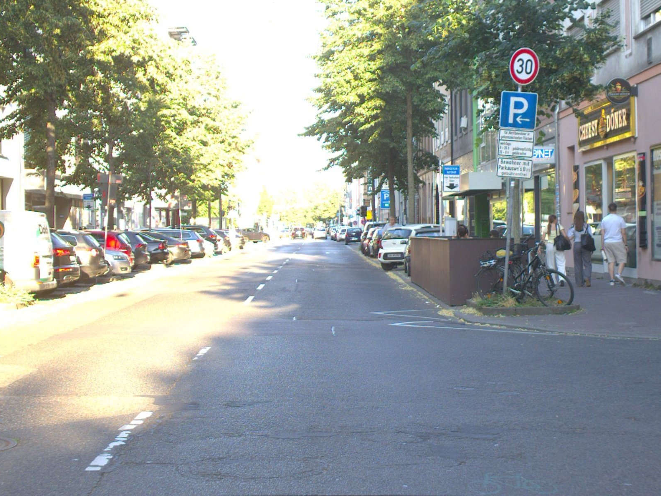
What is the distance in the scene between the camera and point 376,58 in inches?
1998

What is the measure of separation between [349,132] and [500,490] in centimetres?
5502

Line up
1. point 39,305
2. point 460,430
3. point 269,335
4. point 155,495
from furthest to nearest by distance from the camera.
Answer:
point 39,305
point 269,335
point 460,430
point 155,495

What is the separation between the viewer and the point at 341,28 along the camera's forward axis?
51.6 meters

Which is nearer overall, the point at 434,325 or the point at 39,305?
the point at 434,325

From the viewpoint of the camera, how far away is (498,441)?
33.5 feet

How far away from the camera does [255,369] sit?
614 inches

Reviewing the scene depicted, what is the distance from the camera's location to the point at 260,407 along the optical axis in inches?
475

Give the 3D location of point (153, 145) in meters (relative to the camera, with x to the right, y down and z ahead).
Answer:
(-6.69, -3.84, 53.32)

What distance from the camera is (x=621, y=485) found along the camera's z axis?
28.1ft

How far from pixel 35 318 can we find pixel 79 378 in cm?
1135

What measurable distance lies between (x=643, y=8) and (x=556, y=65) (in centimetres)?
759

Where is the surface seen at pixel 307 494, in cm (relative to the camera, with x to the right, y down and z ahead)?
(-13, 140, 811)

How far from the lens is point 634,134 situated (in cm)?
3130

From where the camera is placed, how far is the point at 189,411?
39.0 feet

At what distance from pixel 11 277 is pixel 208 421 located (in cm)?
1800

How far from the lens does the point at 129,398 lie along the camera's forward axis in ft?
42.1

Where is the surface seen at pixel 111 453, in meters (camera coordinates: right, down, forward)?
(-1.47, 1.36, 9.48)

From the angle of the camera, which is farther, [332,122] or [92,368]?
[332,122]

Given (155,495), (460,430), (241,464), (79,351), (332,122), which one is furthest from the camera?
(332,122)

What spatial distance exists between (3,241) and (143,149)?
75.0ft

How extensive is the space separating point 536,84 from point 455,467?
14.8 metres
